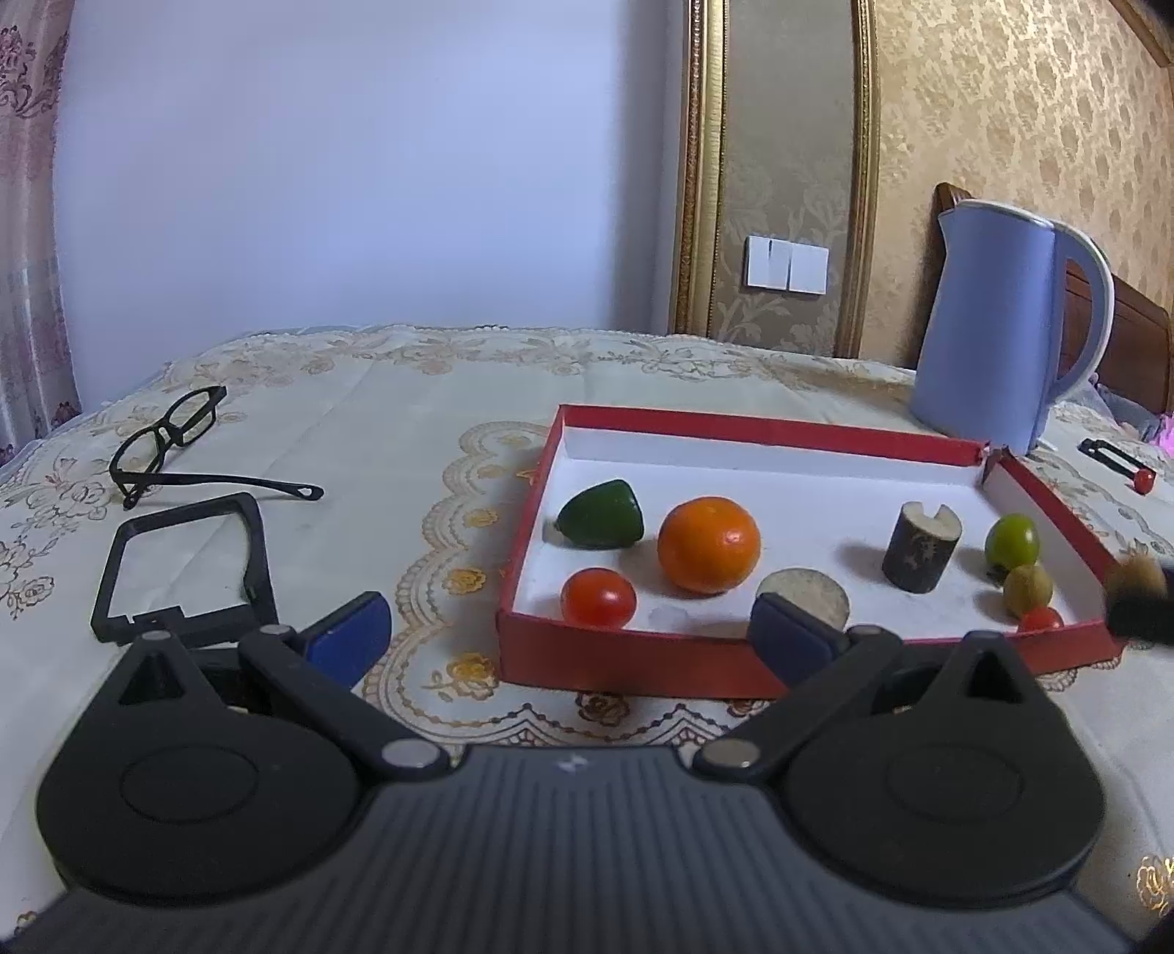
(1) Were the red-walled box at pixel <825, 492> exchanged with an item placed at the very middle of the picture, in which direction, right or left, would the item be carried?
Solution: right
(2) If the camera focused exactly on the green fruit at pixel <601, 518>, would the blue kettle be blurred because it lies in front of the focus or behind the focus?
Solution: behind the focus
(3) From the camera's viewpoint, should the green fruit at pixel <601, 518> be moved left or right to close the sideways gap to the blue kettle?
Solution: right
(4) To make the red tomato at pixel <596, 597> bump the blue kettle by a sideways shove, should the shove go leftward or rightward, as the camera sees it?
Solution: rightward
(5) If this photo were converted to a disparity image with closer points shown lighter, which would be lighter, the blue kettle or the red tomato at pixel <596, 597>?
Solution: the red tomato
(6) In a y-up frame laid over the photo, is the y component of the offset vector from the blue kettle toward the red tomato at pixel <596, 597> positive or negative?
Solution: negative
